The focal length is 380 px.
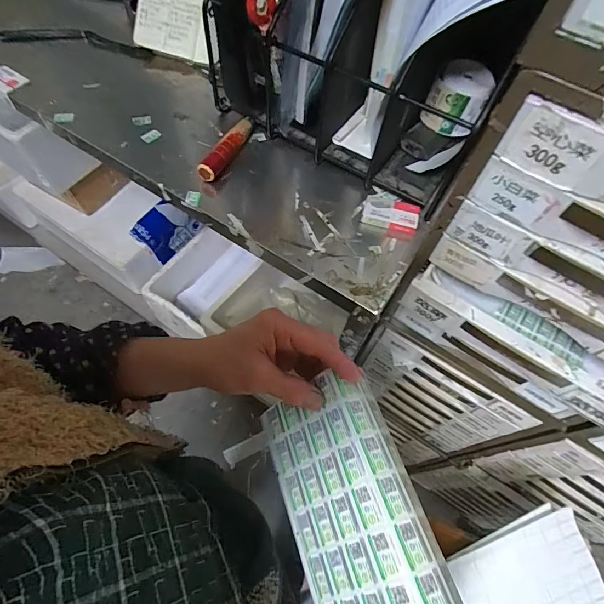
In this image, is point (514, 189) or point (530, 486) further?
point (530, 486)

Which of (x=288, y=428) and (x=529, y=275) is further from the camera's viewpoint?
(x=529, y=275)

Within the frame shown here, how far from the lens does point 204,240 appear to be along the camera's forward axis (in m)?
1.309

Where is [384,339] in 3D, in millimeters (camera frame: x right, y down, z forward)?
(146, 66, 665)

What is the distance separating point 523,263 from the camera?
1.260 feet

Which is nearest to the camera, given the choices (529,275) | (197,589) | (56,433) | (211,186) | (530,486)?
(56,433)

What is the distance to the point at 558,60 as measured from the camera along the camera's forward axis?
0.830 ft

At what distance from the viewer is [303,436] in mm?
304

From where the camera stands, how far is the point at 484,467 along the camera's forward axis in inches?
31.75

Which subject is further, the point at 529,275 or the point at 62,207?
the point at 62,207

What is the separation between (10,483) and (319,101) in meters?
0.483

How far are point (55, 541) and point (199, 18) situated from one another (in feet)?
2.275

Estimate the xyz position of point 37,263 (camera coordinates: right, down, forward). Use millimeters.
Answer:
(-1059, -155, 1507)

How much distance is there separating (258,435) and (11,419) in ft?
3.713

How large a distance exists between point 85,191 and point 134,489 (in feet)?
4.083

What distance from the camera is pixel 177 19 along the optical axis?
59.9 centimetres

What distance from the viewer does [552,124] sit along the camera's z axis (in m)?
0.278

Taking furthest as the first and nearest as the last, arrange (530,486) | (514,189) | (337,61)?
(530,486), (337,61), (514,189)

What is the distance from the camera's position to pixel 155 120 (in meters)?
0.558

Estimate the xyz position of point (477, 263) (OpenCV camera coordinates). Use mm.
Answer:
(192, -42, 414)

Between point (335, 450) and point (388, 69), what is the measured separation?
41.5 cm

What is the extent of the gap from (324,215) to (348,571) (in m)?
0.377

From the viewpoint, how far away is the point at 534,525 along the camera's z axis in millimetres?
547
